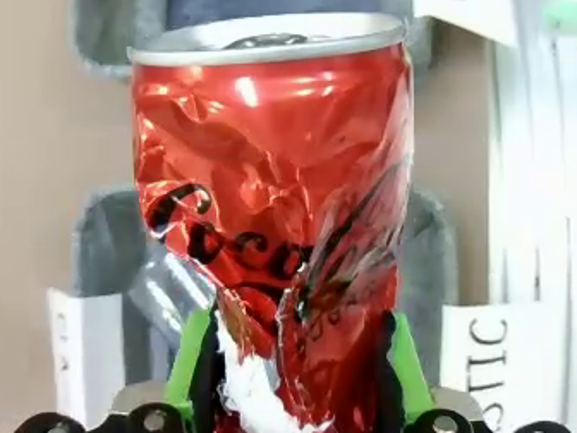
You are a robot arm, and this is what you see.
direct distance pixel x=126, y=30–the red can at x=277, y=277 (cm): 37.6
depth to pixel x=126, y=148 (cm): 47.0
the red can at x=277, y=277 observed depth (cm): 10.6
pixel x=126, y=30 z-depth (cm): 43.2
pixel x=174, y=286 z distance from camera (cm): 42.7
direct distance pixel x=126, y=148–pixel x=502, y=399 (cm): 32.4
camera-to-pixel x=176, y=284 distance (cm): 42.6
